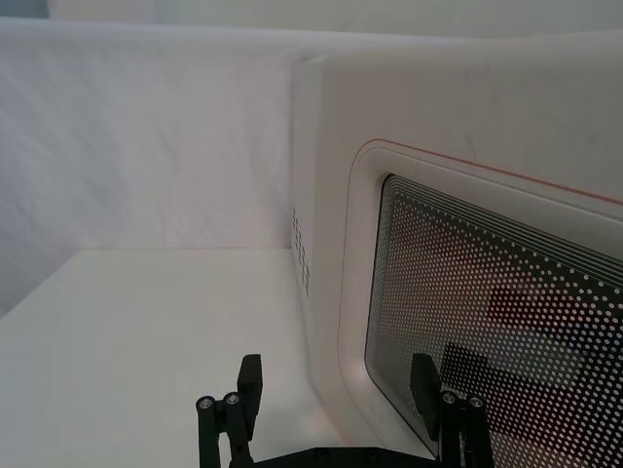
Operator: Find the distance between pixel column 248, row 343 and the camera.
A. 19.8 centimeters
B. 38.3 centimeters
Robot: B
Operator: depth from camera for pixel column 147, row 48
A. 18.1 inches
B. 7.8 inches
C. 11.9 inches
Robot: A
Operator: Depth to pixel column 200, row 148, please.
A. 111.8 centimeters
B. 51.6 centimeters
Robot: B
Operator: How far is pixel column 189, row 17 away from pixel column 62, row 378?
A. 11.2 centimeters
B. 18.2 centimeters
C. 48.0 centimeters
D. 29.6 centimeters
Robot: C
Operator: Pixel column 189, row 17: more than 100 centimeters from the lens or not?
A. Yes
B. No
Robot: B
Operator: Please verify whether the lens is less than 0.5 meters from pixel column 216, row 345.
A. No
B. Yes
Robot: B
